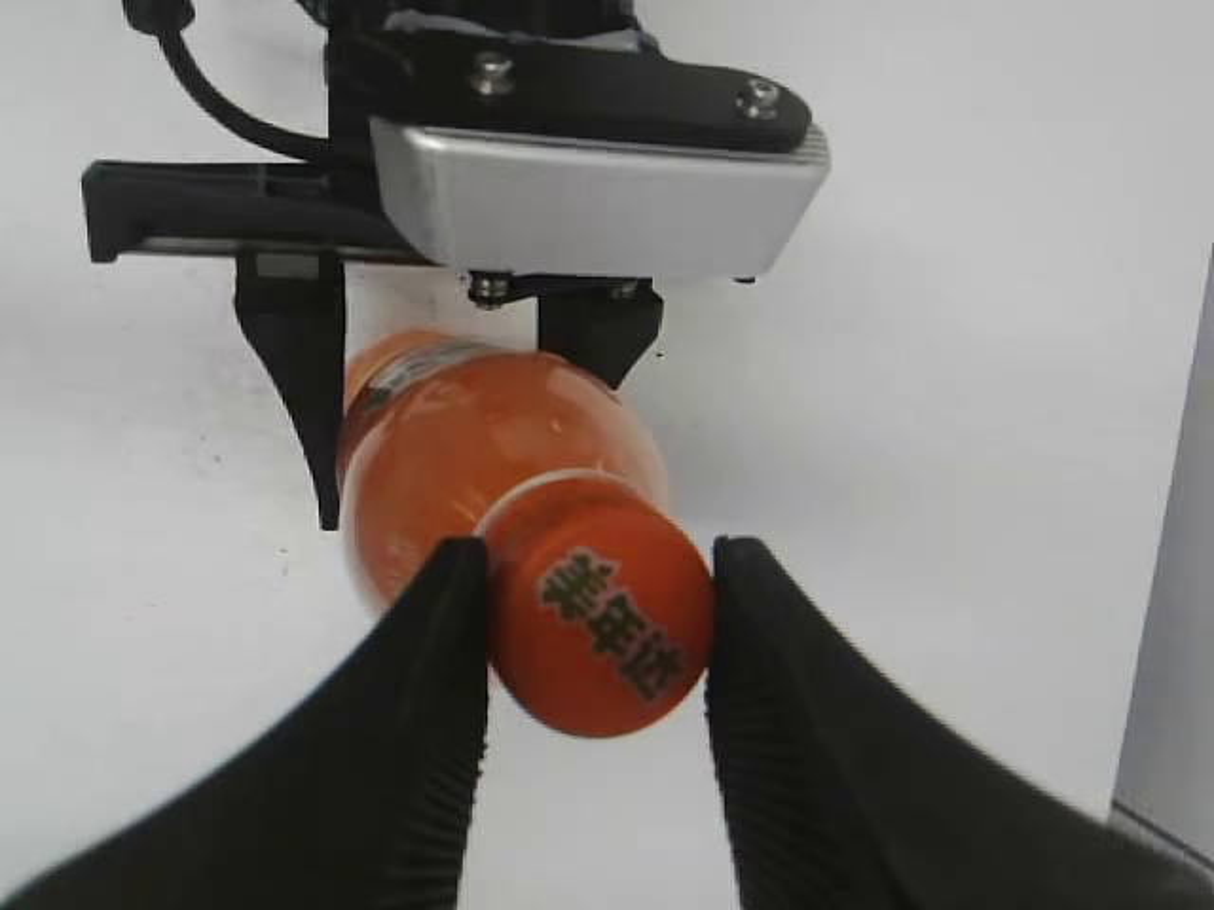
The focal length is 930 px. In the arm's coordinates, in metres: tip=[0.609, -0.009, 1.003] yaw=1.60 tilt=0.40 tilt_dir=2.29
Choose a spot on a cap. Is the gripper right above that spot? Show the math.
Cap: pixel (604, 622)
Where the gripper would land: (602, 615)
Offset right in the picture ≈ -0.004 m
Offset up in the picture ≈ 0.004 m
Picture right, in the arm's axes = (cos(yaw), sin(yaw)) = (cos(1.60), sin(1.60)) = (-0.029, 1.000)
Picture up, in the arm's axes = (-sin(yaw), cos(yaw)) = (-1.000, -0.029)
Move = offset right × picture right + offset up × picture up = -0.004 × (-0.029, 1.000) + 0.004 × (-1.000, -0.029) = (-0.004, -0.004) m
New position = tip + move = (0.609, -0.009) + (-0.004, -0.004) = (0.605, -0.013) m
Distance to move = √((-0.004)² + (-0.004)²) = 0.006 m
Lined up (within 0.02 m)? 0.006 < 0.02, so yes
